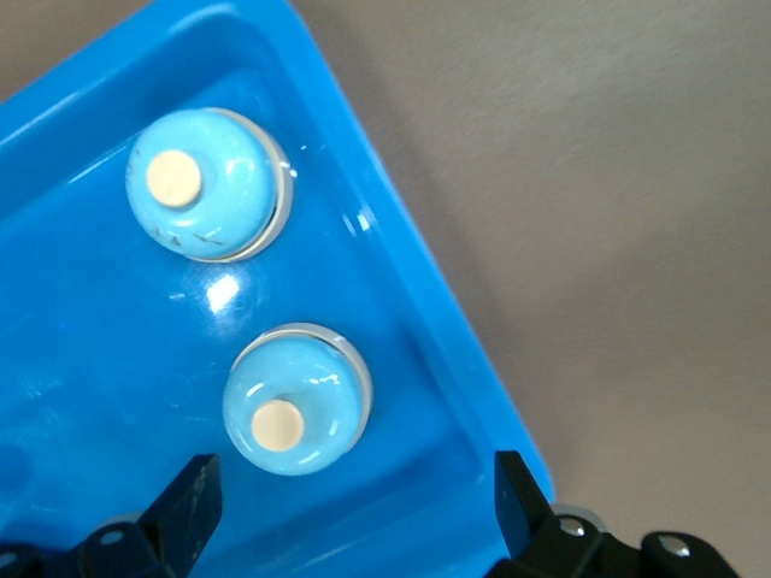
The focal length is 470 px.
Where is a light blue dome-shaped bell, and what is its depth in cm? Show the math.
Location: (207, 174)
Edges: (127, 185), (292, 185)
Size in pixels = 292 - 127 = 165 px
Actual size: about 6.2 cm
Depth = focal length * actual size / size in pixels = 470 * 6.2 / 165 = 17.7 cm
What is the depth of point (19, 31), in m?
0.210
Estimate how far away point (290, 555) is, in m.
0.228
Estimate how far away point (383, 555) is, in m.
0.211
